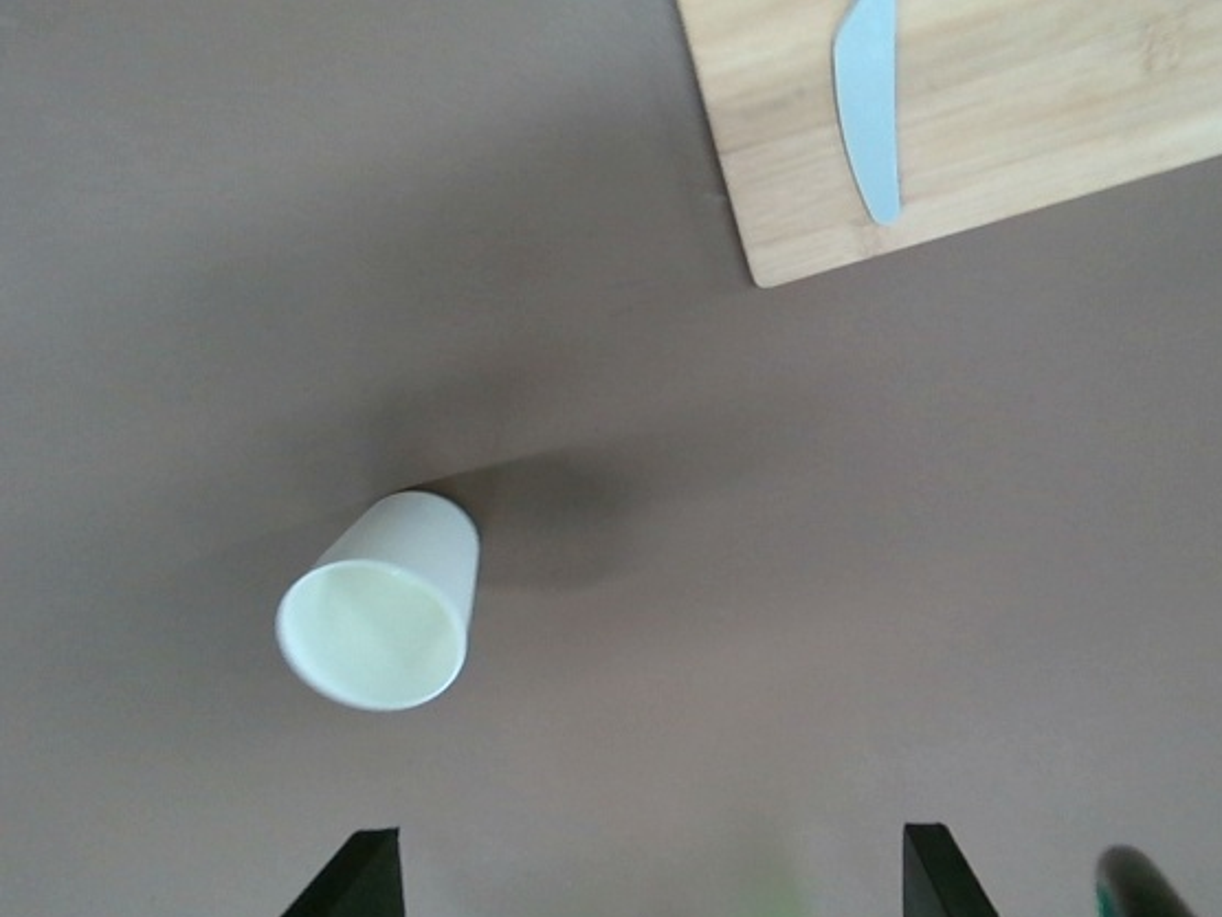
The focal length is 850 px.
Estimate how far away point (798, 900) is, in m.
0.571
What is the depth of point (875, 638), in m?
0.460
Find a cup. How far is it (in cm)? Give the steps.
Position in the image: (374, 623)
Endpoints: (316, 689), (476, 529)
Apparent size = sqrt((476 - 316)**2 + (689 - 529)**2) = 226 px
True size ~ 10.0 cm
Depth = focal length * true size / apparent size = 850 * 10.0 / 226 = 37.6 cm
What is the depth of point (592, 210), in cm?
34.7
